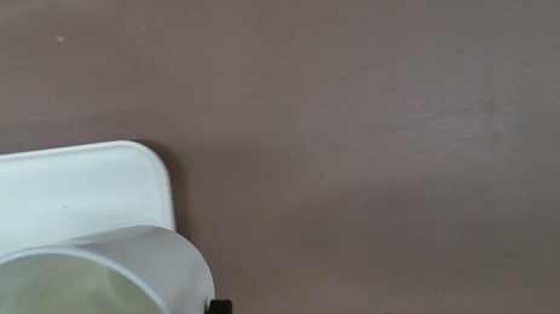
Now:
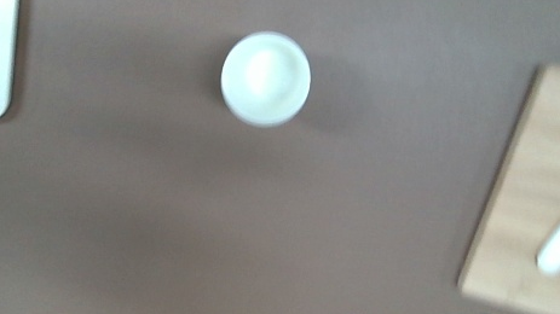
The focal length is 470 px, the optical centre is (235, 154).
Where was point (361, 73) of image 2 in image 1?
out of view
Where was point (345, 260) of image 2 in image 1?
out of view
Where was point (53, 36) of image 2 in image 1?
[238, 280]
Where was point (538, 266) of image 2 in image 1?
out of view
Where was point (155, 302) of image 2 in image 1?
out of view
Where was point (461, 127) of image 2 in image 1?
out of view
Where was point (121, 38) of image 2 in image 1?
[343, 252]
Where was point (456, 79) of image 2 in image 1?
out of view
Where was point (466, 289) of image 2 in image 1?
out of view
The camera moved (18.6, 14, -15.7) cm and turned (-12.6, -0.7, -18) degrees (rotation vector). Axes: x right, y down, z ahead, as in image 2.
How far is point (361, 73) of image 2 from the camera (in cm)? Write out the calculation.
Match in image 1: out of view, so can't triangulate
Depth by eye ~ 46.4 cm
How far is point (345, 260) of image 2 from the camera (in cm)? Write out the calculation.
Match in image 1: out of view, so can't triangulate
Depth by eye ~ 50.3 cm
